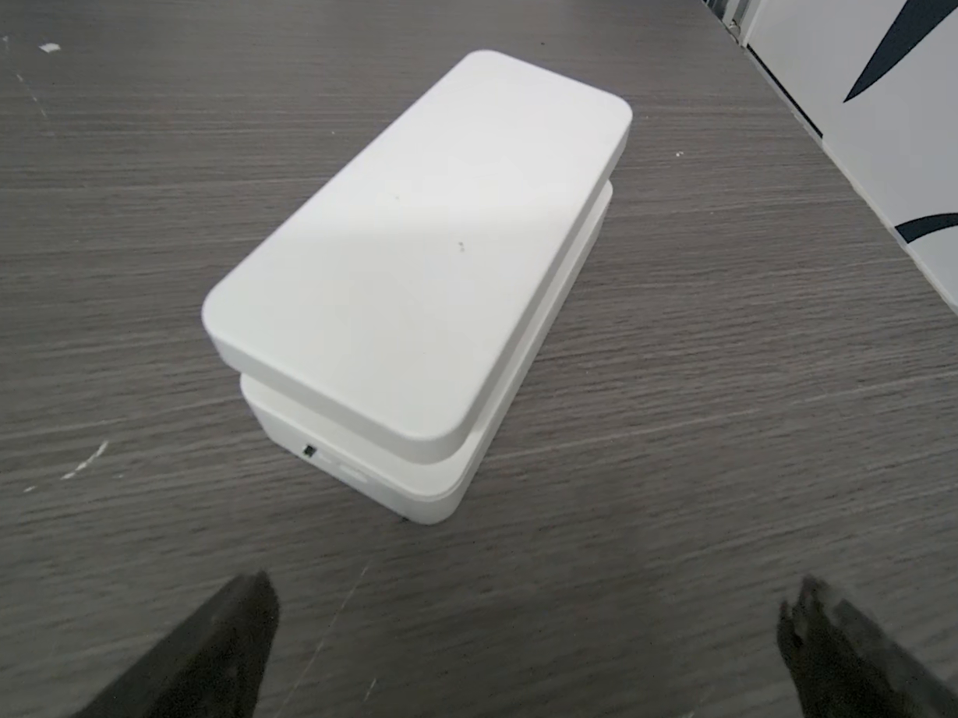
approach-axis distance from fingertips to the white lidded box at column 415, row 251: 6.8 cm
the white lidded box side relative to gripper (left/right): Left
Gripper-view vertical move to the white lidded box: Up
